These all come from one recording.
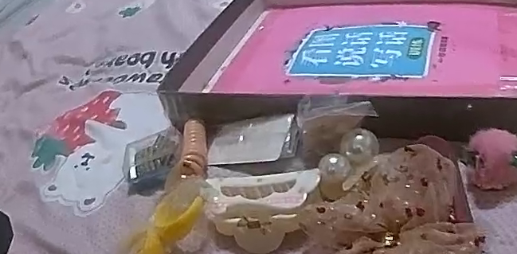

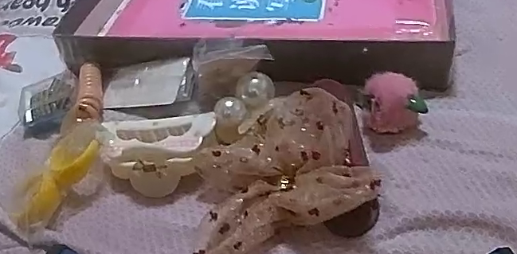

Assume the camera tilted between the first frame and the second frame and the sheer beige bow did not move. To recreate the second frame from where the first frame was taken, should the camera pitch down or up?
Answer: down
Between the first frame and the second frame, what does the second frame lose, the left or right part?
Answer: left
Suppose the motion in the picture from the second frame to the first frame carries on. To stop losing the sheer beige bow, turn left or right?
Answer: right
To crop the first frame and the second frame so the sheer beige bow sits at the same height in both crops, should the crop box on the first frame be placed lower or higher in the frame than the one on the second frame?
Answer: lower
